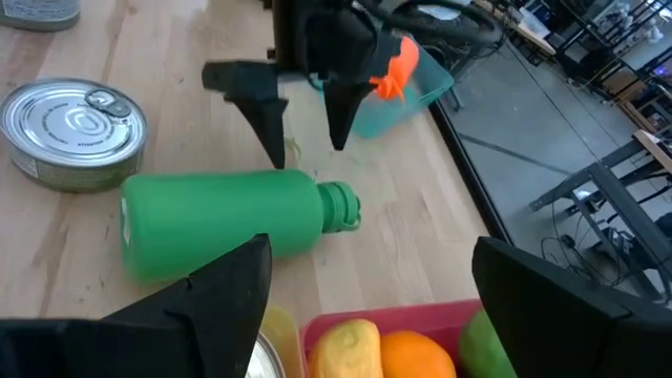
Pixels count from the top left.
> How far is the can near (74,122) displaced sideways from the gripper fingers (centimetres)? Use a full sentence.
Measured left/right from the fingertips, the can near (74,122) sits 20.1 cm to the left.
> If the gripper moves 20 cm in the direction it points, is it still short of the can near (74,122), or not? Yes or no?
no
> For the hand to aim right at the can near (74,122), up or down according to its camera? Use a full sentence.
To face the can near (74,122) head-on, the arm should shift in its camera frame up.
